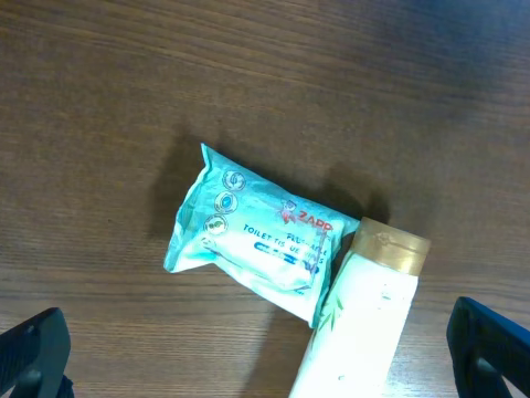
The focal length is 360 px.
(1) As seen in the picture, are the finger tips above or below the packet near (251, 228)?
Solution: Below.
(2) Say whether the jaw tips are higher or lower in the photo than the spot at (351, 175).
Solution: Lower.
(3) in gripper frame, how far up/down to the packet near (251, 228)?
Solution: Down: 4.0 cm.
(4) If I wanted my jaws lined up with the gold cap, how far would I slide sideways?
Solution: Right: 8.6 cm.
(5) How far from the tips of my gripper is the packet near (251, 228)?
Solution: Approximately 12.5 cm.
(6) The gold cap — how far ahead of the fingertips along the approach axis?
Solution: Approximately 12.3 cm.
